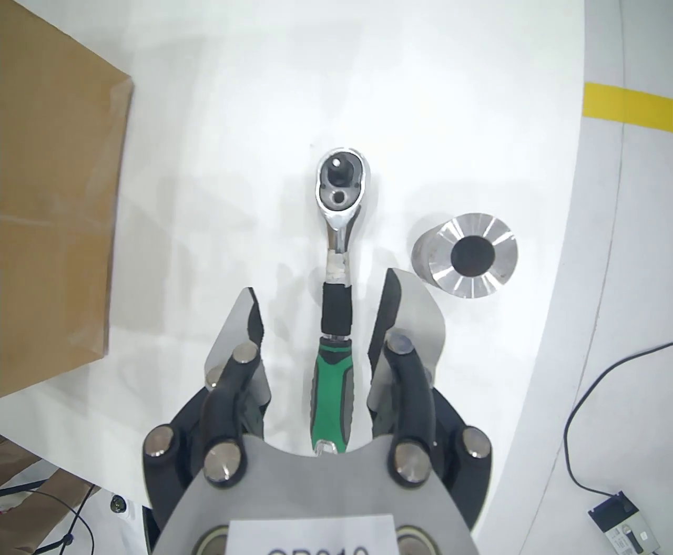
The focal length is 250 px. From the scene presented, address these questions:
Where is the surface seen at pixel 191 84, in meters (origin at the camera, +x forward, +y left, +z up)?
(0.175, 0.100, 0.140)

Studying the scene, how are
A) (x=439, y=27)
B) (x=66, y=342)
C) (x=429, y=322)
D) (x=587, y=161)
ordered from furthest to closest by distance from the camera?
1. (x=587, y=161)
2. (x=66, y=342)
3. (x=439, y=27)
4. (x=429, y=322)

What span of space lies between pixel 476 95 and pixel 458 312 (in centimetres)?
13.8

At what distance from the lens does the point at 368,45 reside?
153 mm

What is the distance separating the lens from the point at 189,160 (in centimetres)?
18.4

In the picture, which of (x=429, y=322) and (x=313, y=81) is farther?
(x=313, y=81)

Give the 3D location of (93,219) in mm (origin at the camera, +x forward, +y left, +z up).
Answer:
(184, 178, 44)

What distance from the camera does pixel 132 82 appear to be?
181 millimetres

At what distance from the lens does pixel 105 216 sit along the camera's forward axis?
0.193 metres

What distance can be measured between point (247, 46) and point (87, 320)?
0.797 feet

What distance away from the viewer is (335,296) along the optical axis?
16.4 centimetres

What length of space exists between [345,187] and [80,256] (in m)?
0.202

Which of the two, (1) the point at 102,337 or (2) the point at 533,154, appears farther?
(1) the point at 102,337

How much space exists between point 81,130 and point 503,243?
0.862 feet

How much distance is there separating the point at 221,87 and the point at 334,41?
8.4 cm

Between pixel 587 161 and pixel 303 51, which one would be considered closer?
pixel 303 51

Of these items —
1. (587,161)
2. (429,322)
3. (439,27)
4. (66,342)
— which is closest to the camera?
(429,322)

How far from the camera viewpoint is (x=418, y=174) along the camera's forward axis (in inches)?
6.31

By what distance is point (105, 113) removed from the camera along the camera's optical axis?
168 mm

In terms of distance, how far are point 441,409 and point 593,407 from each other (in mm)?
978

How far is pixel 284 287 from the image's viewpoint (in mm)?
187

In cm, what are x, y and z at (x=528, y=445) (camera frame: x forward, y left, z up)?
(70.0, -57.7, -48.5)

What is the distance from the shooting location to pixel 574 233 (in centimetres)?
62.1
